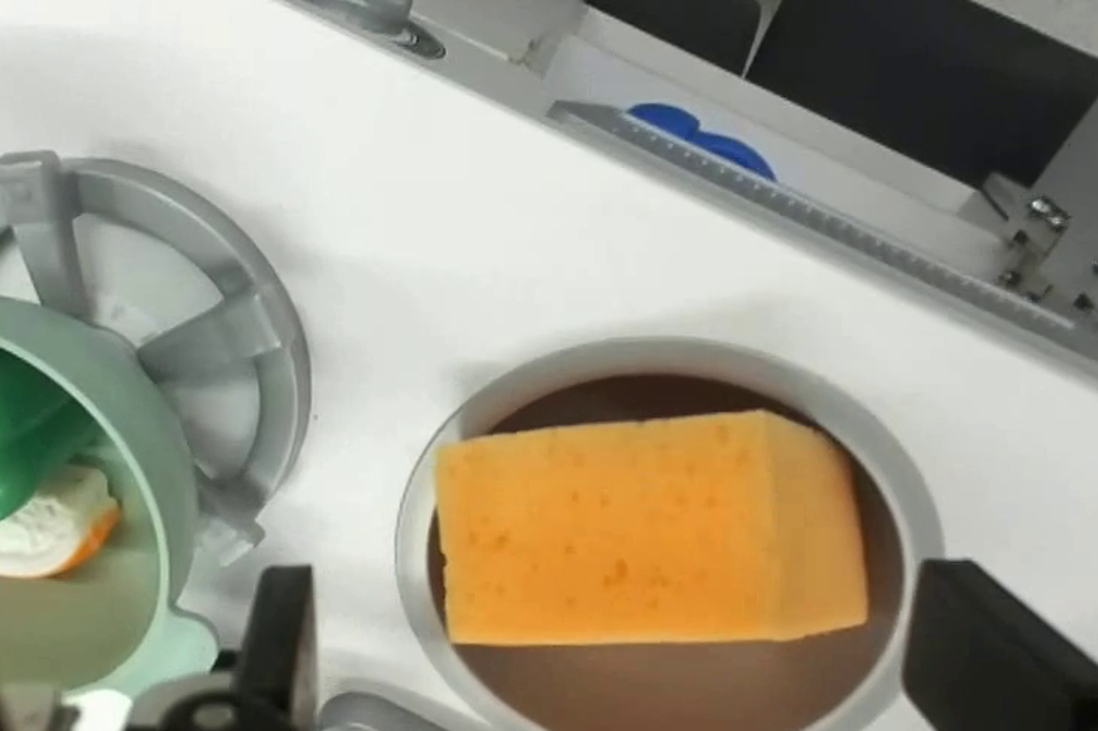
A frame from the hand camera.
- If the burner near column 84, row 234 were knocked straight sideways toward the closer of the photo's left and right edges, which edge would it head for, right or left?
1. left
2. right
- 1
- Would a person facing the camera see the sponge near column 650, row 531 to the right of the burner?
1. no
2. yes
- 1
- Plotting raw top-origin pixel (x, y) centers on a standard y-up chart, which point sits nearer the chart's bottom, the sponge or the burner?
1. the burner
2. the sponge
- 1
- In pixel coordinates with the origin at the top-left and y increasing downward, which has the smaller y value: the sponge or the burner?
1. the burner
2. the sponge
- 1
